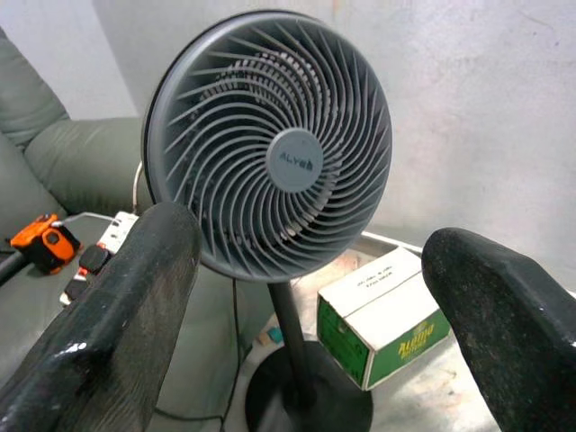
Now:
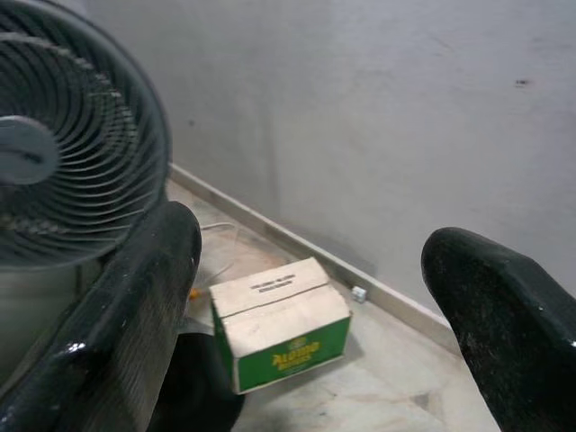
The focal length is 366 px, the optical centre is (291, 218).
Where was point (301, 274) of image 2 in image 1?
[396, 265]
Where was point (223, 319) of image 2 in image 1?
[346, 318]
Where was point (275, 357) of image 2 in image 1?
[401, 345]
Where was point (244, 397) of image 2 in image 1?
[371, 393]
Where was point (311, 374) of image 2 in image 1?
[425, 359]
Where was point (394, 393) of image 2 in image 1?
hidden
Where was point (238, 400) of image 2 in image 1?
[369, 397]
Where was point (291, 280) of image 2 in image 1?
[390, 271]
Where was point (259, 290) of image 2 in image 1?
[366, 285]
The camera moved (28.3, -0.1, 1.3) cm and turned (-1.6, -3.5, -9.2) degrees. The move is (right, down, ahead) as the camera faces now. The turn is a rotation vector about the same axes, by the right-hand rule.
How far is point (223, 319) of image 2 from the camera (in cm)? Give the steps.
In image 1: (346, 318)
Lens distortion: small
With the camera's turn undone = (346, 318) rotated by (1.6, 3.5, 9.2) degrees = (352, 317)
Disparity in x = 352 − 223 = 129 px
Pixels from centre = 352 − 291 = 61 px
Depth = (focal length × move right − pixels from centre × move ahead) / disparity = (366 × 28.3 − 61 × 1.3) / 129 = (10357.8 − 79.3) / 129 = 10278.5 / 129 = 79.7 cm
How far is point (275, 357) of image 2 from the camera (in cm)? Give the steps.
In image 1: (401, 345)
Lens distortion: small
With the camera's turn undone = (401, 345) rotated by (1.6, 3.5, 9.2) degrees = (403, 354)
Disparity in x = 403 − 275 = 128 px
Pixels from centre = 403 − 291 = 112 px
Depth = (focal length × move right − pixels from centre × move ahead) / disparity = (366 × 28.3 − 112 × 1.3) / 128 = (10357.8 − 145.6) / 128 = 10212.2 / 128 = 79.8 cm
